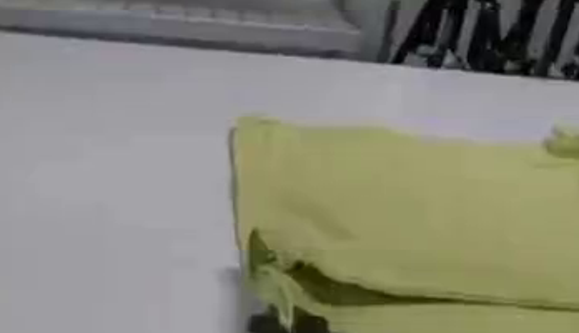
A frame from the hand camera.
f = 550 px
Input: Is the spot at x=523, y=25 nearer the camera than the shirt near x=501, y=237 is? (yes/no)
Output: no
